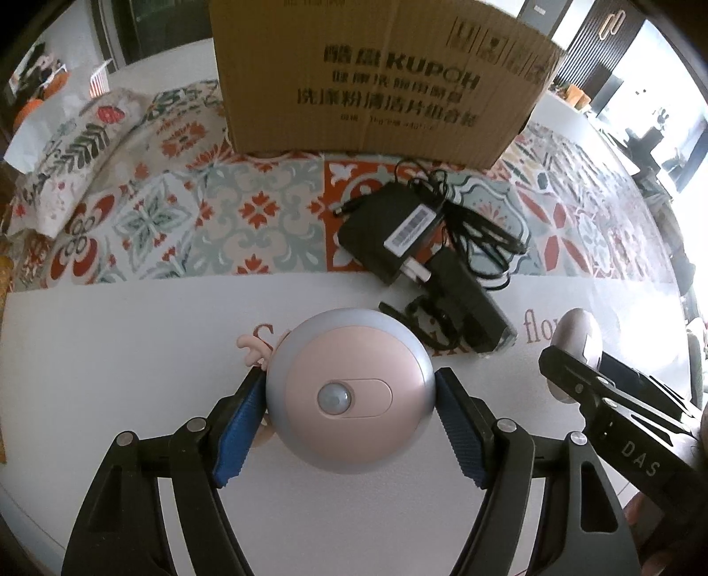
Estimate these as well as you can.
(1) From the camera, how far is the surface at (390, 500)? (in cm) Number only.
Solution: 12.7
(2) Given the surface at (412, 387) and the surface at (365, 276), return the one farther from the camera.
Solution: surface at (365, 276)
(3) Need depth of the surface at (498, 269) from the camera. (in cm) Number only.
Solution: 18.6
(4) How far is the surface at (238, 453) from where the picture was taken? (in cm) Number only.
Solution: 7.4
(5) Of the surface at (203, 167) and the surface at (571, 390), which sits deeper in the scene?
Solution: surface at (203, 167)
